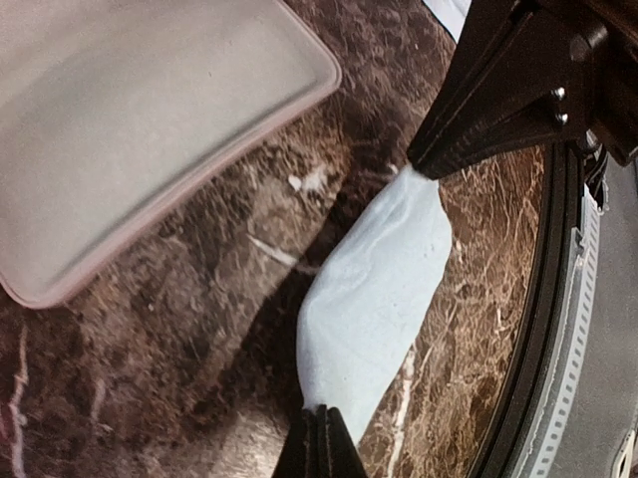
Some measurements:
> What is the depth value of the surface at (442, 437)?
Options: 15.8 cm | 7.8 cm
15.8 cm
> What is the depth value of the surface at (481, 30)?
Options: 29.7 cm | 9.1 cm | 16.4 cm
9.1 cm
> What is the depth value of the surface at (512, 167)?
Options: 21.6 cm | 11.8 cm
21.6 cm
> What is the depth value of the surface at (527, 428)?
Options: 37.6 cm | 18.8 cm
18.8 cm
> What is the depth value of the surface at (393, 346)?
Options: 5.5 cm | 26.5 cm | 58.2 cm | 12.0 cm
12.0 cm
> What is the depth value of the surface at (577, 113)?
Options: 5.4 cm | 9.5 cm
9.5 cm
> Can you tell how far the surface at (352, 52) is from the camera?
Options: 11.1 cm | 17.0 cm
17.0 cm
